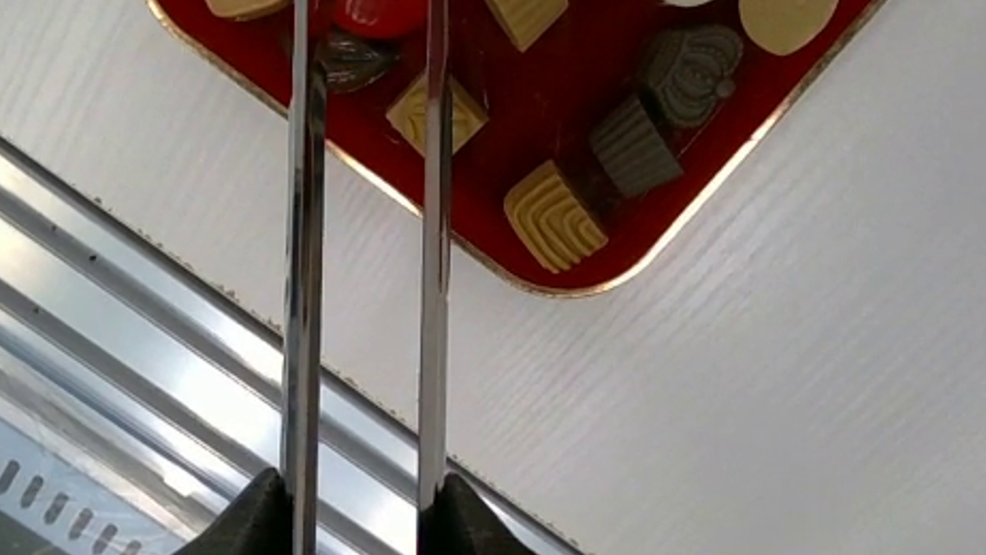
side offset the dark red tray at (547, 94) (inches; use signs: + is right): 2.0
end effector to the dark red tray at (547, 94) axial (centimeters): 13.0
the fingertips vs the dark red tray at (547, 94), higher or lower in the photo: lower
